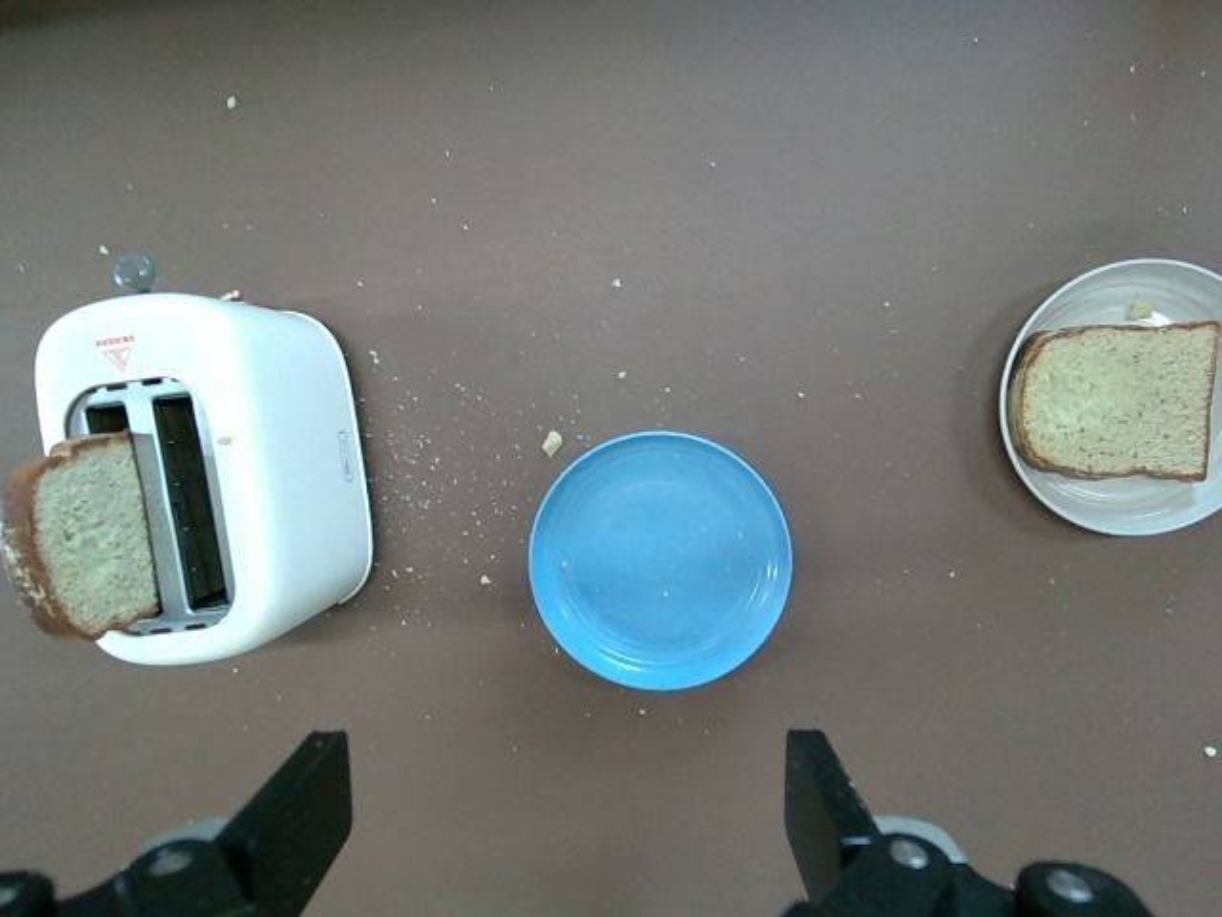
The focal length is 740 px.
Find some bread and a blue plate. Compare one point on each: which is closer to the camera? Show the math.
Bread: at (73, 535), depth ≈ 38.3 cm
Blue plate: at (659, 539), depth ≈ 57.1 cm
Depths: 38.3 < 57.1
Answer: bread
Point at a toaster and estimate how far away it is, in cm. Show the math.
Pixel: (231, 392)
Edges: (172, 292), (244, 650)
Span in the image = sqrt((244 - 172)^2 + (650 - 292)^2) = 365 px
Actual span ≈ 21.3 cm
Depth = focal length * actual span / span in the image = 740 * 21.3 / 365 = 43.2 cm
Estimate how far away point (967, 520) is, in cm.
56.1
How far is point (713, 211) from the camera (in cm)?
55.2
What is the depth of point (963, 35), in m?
0.531
